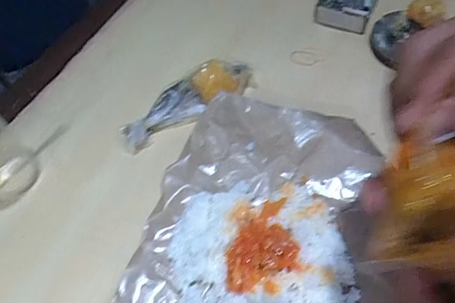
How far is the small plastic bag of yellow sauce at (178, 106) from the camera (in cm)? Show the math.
Endpoints: (123, 136), (246, 65)
Actual size ≈ 18.3 cm
Size in pixels = √((246 - 123)² + (136 - 65)²) = 142 px
Focal length ≈ 350 px
Distance from the camera = focal length × actual size / size in pixels = 350 × 18.3 / 142 = 45.1 cm
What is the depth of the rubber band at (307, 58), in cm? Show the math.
Endpoints: (291, 60), (323, 54)
Actual size ≈ 4.9 cm
Size in pixels = √((323 - 291)² + (60 - 54)²) = 33 px
Distance from the camera = focal length × actual size / size in pixels = 350 × 4.9 / 33 = 52.0 cm
